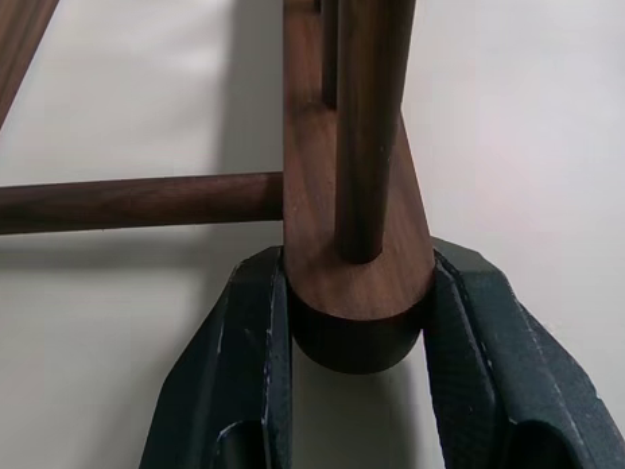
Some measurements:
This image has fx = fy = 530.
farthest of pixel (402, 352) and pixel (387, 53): Pixel (402, 352).
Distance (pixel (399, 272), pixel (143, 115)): 4 inches.
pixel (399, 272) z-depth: 3 inches.
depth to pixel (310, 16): 5 inches.
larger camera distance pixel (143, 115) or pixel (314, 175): Pixel (143, 115).
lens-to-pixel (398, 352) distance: 3 inches.
